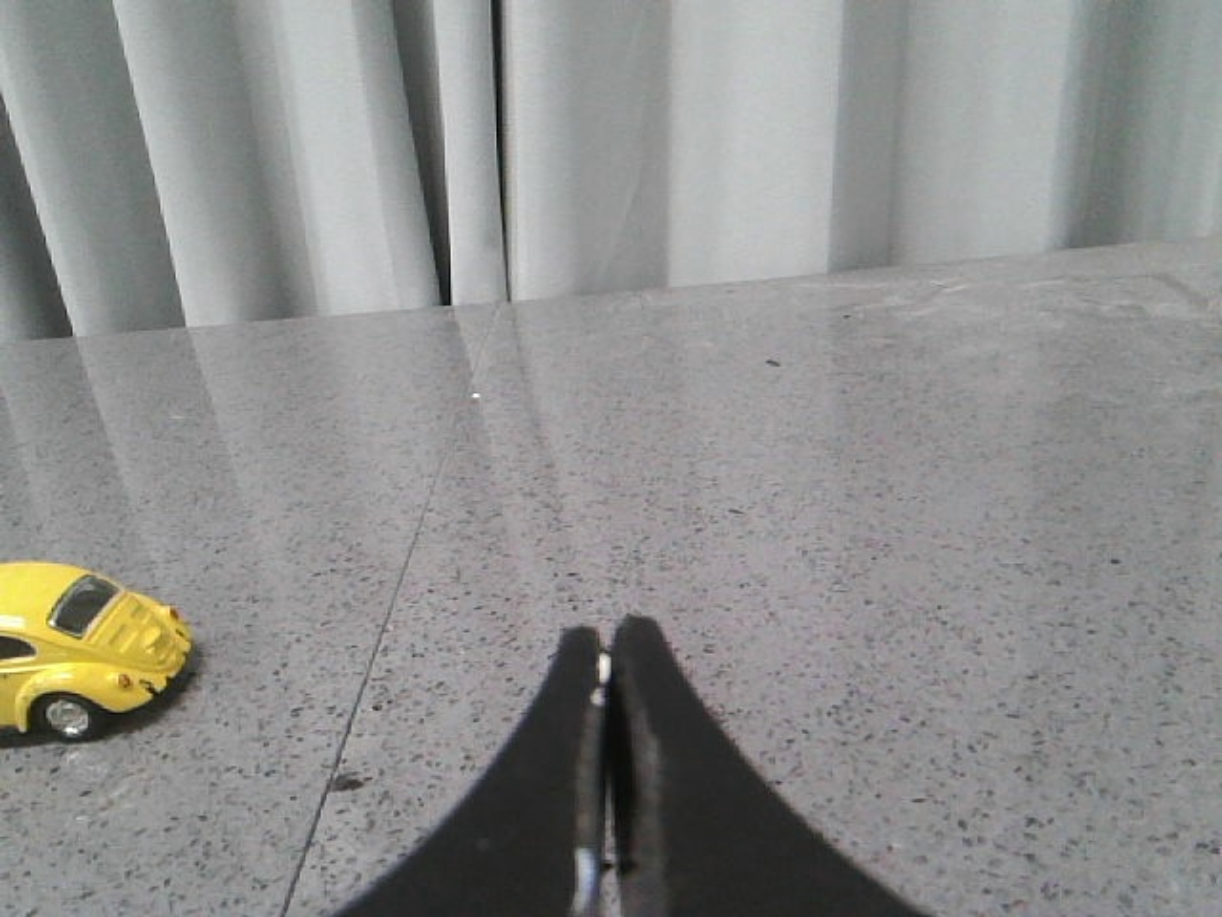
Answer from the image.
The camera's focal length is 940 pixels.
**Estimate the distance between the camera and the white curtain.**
64.7 cm.

